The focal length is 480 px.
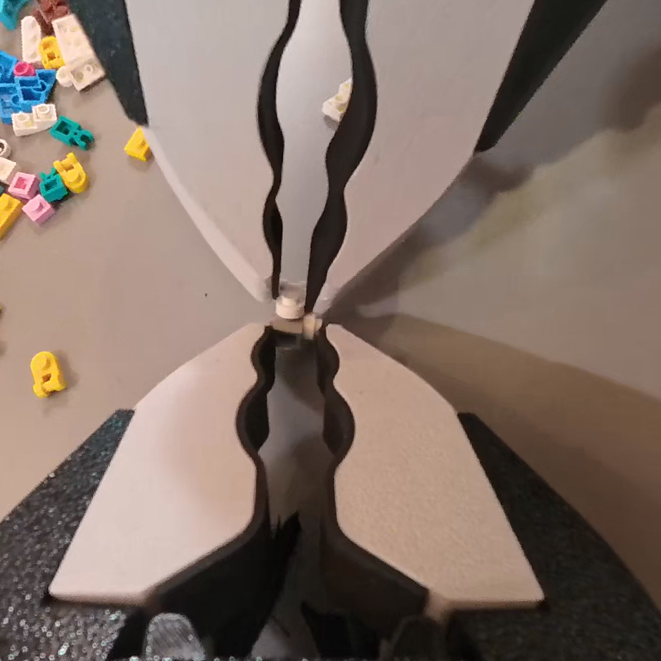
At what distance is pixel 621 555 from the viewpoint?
0.124 metres

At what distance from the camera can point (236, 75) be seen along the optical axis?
86 mm

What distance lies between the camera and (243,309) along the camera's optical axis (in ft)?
0.500

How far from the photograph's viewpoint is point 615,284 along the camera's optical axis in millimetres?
150

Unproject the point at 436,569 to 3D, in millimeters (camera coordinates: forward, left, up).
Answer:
(66, -14, -33)

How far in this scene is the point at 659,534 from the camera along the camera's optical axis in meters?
0.126

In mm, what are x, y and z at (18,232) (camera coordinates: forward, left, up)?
(166, 113, 34)

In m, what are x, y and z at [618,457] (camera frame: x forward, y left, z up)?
(0.133, -0.075, -0.035)

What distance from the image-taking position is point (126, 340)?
5.92 inches

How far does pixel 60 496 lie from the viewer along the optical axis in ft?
0.233

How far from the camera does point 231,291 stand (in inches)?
6.10

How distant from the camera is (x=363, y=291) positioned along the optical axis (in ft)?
0.501
